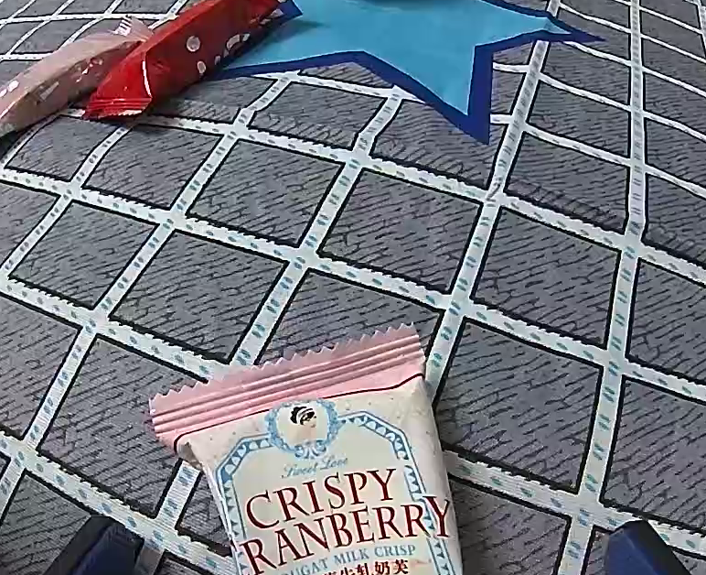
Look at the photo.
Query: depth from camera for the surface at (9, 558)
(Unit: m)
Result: Close to 0.100 meters.
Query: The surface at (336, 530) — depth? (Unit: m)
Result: Approximately 0.091 meters.
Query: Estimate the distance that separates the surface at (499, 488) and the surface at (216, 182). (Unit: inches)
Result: My estimate is 4.5 inches.
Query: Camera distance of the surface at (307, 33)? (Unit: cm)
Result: About 21.6 centimeters from the camera.
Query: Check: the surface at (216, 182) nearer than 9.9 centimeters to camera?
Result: No
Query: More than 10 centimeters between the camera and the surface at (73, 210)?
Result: Yes
